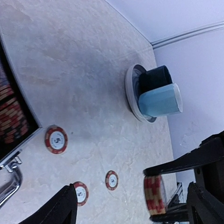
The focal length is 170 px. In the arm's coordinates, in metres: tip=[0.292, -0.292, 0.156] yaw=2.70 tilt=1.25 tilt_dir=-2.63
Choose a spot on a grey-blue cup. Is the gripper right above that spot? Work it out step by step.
Grey-blue cup: pixel (160, 99)
Going straight down, the gripper lands at: (25, 181)
Offset right in the image: about 0.264 m
Offset up in the image: about 0.209 m
Image right, in the arm's axes = (cos(yaw), sin(yaw)) = (cos(2.70), sin(2.70)) = (-0.904, 0.427)
Image up, in the arm's axes = (-sin(yaw), cos(yaw)) = (-0.427, -0.904)
Move = offset right * image right + offset up * image up = 0.264 * (-0.904, 0.427) + 0.209 * (-0.427, -0.904) = (-0.328, -0.076) m
Goal = tip + move = (0.292, -0.292) + (-0.328, -0.076) = (-0.036, -0.368) m
Length of the move = sqrt((-0.328)^2 + (-0.076)^2) = 0.337 m
Lined up (within 0.02 m)? 0.337 >= 0.02, so no
